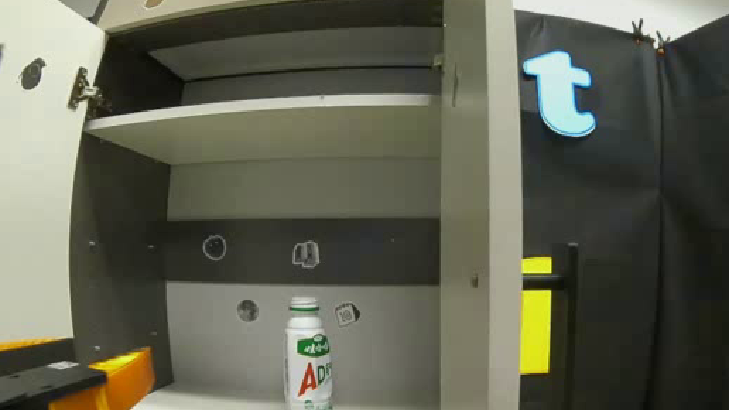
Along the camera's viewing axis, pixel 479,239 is 22 centimetres out.
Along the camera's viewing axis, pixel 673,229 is 104 centimetres out.
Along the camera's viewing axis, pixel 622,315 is 105 centimetres out.
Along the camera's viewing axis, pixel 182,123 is 55 centimetres out.
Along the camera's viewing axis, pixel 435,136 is 62 centimetres out.
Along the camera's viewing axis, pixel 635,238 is 109 centimetres out.
